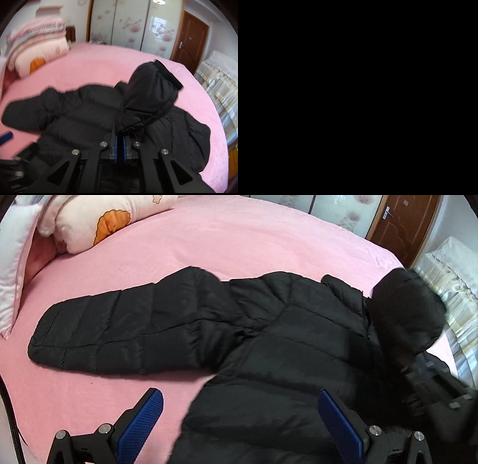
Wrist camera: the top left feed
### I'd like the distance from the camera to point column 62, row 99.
approx. 28 cm

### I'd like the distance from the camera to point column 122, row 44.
approx. 179 cm

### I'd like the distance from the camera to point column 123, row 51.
approx. 105 cm

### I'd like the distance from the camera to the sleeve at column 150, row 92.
approx. 9 cm

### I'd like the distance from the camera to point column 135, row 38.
approx. 161 cm

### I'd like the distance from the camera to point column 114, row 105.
approx. 29 cm

